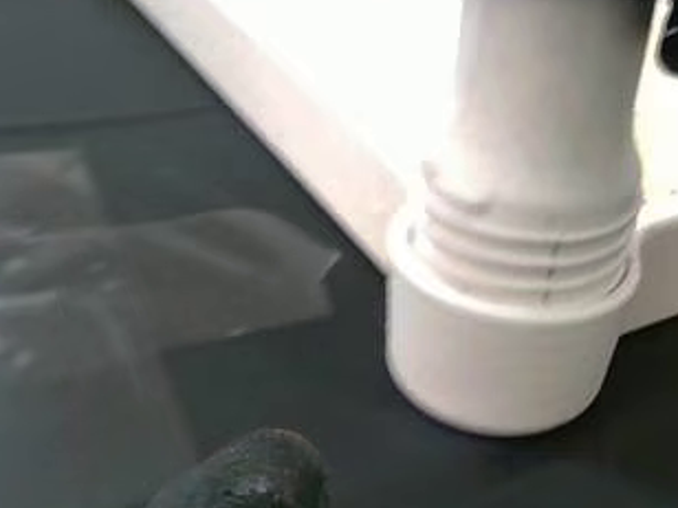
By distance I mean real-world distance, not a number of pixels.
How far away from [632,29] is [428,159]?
0.174ft

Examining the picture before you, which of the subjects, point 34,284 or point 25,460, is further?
point 34,284

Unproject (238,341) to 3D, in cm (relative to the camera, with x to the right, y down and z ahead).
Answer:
(-2.7, 2.4, 24.5)

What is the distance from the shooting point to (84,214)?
295mm

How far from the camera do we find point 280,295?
0.855 feet

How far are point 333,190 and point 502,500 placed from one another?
0.12 m

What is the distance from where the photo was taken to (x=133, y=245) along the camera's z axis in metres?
0.28

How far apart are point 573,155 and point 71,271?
0.528ft

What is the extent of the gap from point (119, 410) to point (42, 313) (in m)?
0.05

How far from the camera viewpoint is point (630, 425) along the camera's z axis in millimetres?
216

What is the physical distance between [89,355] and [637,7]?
0.531 feet

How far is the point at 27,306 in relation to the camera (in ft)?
0.84

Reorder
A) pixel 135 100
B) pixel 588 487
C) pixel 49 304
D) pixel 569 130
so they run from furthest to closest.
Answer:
1. pixel 135 100
2. pixel 49 304
3. pixel 588 487
4. pixel 569 130

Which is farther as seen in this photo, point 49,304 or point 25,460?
point 49,304

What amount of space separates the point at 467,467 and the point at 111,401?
89 millimetres

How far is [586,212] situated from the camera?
17.2 cm

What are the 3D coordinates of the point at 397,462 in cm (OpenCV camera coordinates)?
(1.3, 5.0, 20.7)

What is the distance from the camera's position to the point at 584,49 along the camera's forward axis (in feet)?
0.49

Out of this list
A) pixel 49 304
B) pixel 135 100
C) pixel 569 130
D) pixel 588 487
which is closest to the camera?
pixel 569 130

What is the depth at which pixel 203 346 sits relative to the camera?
243 millimetres

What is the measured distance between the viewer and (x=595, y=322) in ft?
0.61

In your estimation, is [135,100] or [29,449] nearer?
[29,449]

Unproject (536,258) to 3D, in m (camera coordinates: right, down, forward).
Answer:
(0.040, 0.001, 0.177)
